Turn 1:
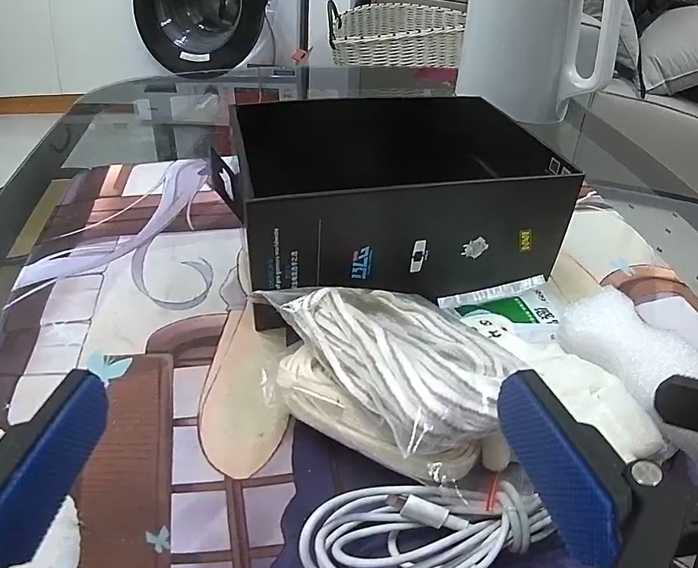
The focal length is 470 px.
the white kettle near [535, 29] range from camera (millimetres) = 423
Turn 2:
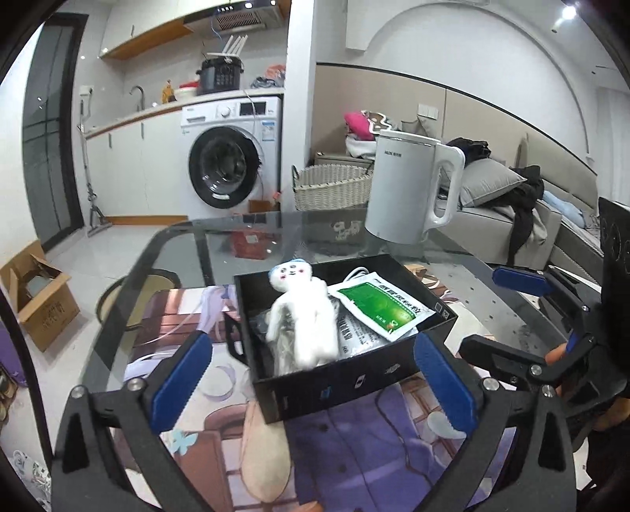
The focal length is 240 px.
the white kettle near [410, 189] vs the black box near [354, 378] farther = white kettle
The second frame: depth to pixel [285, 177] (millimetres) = 1319
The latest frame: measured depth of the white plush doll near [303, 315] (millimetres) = 157
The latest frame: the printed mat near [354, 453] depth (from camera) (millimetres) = 144
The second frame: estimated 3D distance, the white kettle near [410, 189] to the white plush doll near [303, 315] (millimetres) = 374
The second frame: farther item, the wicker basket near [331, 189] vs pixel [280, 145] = pixel [280, 145]
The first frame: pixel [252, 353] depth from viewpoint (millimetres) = 214
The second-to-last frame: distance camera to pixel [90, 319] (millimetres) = 218
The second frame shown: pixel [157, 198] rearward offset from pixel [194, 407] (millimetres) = 1291
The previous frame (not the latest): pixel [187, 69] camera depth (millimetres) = 1266
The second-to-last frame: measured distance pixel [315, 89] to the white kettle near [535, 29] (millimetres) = 277
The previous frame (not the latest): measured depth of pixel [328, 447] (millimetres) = 181
